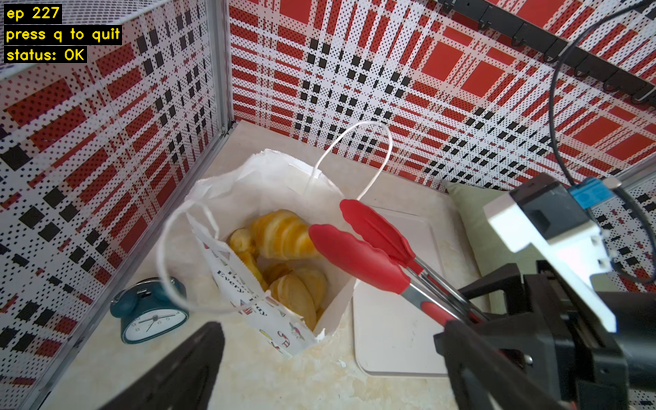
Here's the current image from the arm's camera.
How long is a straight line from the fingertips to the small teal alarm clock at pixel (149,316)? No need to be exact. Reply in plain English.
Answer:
About 38 centimeters from the small teal alarm clock at pixel (149,316).
